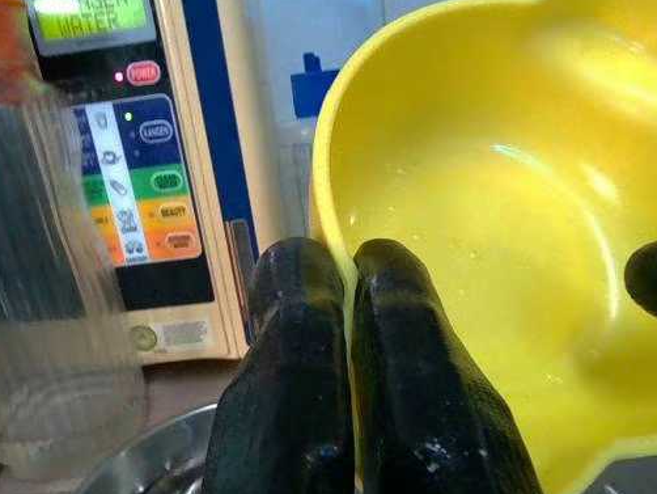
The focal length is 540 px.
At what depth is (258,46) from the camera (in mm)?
313

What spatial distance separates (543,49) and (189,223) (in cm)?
22.2

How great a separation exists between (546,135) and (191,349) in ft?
0.849

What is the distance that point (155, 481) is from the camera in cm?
25.6

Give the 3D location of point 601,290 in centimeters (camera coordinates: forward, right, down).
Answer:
(16.2, 8.2, 1.3)

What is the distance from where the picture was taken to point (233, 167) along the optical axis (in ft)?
1.012

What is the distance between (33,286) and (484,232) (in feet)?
0.748

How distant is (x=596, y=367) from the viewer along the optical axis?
0.484 ft

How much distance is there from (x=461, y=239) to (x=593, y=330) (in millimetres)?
46

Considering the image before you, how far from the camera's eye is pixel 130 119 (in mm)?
296

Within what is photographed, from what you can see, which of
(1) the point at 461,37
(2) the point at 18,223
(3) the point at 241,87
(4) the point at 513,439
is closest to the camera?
(4) the point at 513,439

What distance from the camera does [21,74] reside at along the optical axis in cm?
25.0

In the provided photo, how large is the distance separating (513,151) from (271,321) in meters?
0.128

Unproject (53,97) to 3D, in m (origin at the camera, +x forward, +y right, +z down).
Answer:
(0.269, -0.146, -0.079)

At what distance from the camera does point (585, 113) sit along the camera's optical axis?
0.165 m

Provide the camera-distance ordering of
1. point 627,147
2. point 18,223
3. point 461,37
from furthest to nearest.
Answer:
point 18,223
point 627,147
point 461,37

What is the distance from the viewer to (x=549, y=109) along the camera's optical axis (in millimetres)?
167

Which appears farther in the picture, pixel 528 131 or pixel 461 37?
pixel 528 131

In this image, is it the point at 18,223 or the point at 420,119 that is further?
the point at 18,223

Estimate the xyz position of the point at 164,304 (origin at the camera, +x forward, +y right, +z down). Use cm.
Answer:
(33.3, -10.6, 3.7)

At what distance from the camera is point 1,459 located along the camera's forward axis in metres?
0.283

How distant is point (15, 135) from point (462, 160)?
207mm

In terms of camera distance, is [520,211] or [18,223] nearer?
[520,211]
